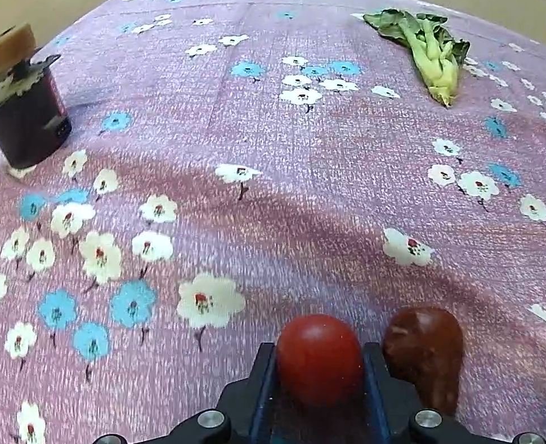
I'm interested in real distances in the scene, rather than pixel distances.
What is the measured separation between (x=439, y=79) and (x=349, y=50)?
0.292ft

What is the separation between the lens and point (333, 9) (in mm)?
355

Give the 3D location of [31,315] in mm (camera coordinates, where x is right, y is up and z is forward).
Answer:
(-119, -39, 134)

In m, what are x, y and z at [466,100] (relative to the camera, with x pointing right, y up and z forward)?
(0.155, 0.107, 0.244)

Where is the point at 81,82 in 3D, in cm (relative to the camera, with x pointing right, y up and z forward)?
(-17.4, 12.8, 26.1)

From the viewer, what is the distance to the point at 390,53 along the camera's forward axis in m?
0.286

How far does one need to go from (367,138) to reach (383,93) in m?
0.063

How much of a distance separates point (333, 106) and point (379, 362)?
0.173 metres

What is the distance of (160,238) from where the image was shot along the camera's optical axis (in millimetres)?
154

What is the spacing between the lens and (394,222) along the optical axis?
0.160 metres

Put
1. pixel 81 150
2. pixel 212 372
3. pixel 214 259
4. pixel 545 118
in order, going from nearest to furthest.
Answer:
pixel 212 372
pixel 214 259
pixel 81 150
pixel 545 118

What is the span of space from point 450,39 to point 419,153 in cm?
17.0

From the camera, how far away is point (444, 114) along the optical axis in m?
0.224

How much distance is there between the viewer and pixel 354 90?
23.7 cm

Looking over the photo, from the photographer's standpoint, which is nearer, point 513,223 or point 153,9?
point 513,223

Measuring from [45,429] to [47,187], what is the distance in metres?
0.137

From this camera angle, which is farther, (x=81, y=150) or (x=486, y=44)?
(x=486, y=44)

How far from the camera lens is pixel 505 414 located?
0.103 m

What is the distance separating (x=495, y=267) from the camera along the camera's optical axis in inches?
5.74

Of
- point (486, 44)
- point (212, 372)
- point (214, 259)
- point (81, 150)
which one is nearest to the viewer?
point (212, 372)

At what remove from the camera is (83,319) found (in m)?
0.134

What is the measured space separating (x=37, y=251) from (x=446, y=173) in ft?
0.765
